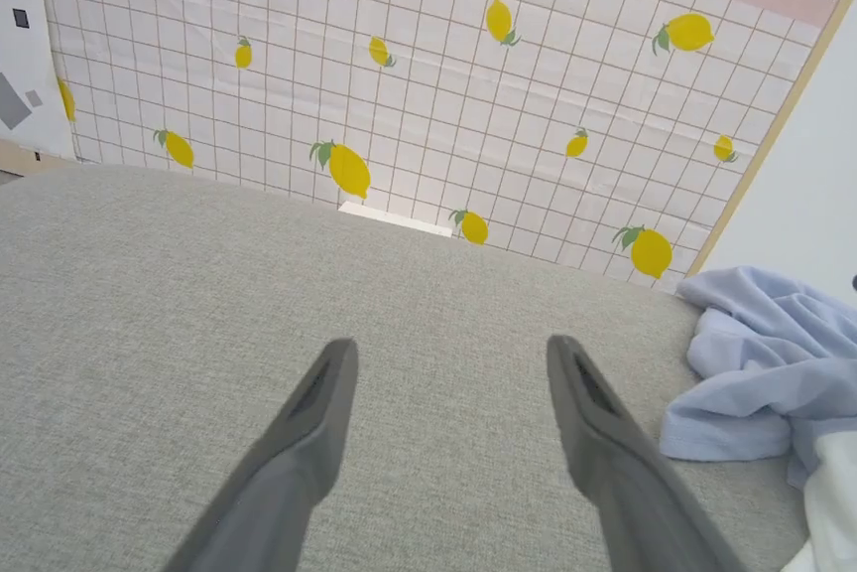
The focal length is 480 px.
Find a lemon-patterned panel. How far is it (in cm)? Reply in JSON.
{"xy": [417, 96], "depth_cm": 81.7}
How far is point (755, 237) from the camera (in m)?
1.046
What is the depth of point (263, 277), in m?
0.304
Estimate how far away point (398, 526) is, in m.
0.189
